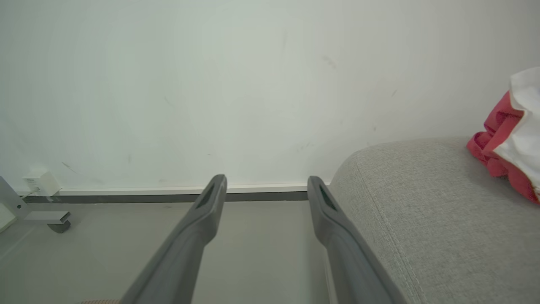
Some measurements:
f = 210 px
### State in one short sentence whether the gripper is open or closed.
The gripper is open.

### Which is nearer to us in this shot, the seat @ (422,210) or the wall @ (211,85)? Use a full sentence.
Looking at the seat @ (422,210) and the wall @ (211,85), the camera sits closer to the seat.

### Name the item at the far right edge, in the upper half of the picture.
red and white cloth

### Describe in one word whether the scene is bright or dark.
Bright

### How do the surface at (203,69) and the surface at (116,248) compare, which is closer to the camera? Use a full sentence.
When the surface at (203,69) and the surface at (116,248) are compared by distance to the camera, the closer is the surface at (203,69).

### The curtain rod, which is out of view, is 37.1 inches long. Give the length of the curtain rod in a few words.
37.1 inches

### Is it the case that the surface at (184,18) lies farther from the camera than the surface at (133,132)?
No.

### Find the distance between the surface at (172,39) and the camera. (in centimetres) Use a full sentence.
The surface at (172,39) appears at a camera distance of 47.4 cm.

